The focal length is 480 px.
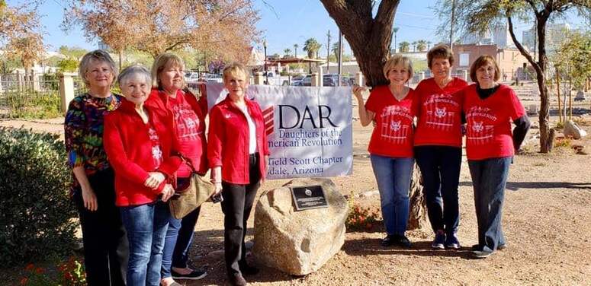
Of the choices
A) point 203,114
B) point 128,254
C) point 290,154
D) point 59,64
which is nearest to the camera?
point 128,254

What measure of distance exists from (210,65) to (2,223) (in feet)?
144

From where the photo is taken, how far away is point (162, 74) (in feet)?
11.0

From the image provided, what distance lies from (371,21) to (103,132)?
2776mm

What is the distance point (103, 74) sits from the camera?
9.72 ft

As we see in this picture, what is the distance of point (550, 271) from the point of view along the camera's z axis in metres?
3.95

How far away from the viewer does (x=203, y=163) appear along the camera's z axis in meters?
3.46

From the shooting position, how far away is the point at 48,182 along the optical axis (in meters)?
4.12

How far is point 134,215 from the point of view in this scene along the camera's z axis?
2.91 metres

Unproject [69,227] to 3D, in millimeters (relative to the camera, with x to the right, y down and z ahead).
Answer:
(-2071, 771, 4367)

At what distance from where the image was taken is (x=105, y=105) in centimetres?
300

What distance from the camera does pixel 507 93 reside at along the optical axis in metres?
3.92

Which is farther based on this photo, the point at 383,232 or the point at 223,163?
the point at 383,232

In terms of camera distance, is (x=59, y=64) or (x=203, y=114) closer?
(x=203, y=114)

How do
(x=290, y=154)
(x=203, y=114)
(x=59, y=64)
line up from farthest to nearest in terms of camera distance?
(x=59, y=64) > (x=290, y=154) > (x=203, y=114)

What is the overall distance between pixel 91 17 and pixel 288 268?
2147 cm

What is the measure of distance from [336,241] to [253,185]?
0.93 m

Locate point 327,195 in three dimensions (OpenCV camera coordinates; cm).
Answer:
(27, 45, 410)

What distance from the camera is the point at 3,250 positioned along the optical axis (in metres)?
4.07

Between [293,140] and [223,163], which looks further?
[293,140]

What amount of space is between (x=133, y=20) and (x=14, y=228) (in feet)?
57.4

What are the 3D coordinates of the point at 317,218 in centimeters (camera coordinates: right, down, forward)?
(18, 61, 386)

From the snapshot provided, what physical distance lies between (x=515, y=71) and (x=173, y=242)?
76.4 metres
